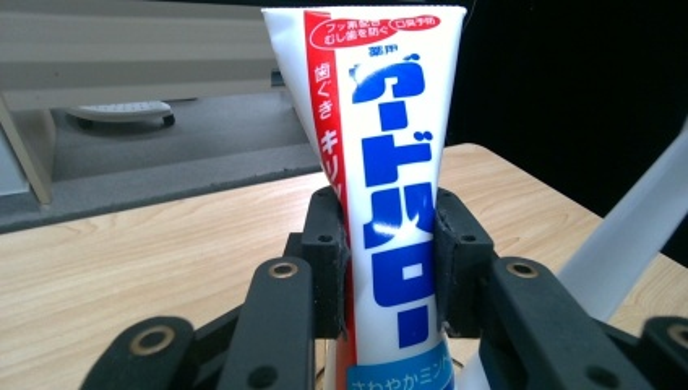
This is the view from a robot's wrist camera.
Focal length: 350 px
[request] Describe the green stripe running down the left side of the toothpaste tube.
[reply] The stripe down the left side of the tube is red, not green.
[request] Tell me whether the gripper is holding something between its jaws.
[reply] Yes, it is.
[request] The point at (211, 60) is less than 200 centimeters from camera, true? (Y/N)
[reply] Y.
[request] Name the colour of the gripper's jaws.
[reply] The gripper's jaws are black.
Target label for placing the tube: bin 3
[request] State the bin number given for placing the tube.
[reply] Bin 3
